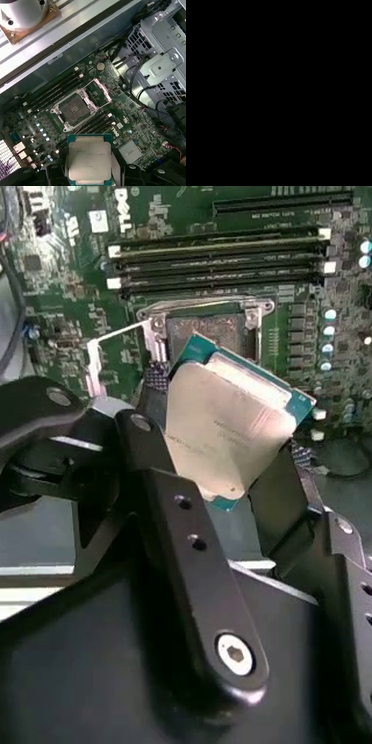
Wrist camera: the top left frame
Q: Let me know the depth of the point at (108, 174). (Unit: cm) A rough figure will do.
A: 15cm
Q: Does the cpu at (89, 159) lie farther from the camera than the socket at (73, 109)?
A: no
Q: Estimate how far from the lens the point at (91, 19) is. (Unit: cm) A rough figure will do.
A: 24cm
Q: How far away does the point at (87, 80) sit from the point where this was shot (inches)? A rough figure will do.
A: 15in
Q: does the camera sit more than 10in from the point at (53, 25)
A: yes
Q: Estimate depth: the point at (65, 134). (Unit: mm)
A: 366mm
